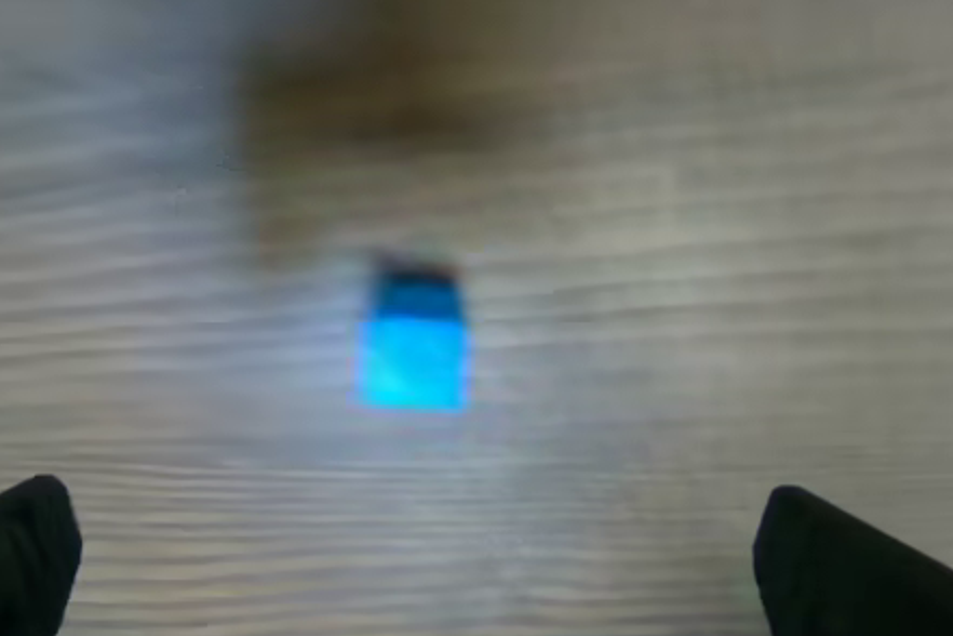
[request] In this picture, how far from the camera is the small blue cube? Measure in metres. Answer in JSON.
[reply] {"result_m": 0.179}
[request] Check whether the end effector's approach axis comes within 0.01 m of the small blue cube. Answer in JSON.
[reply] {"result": false}
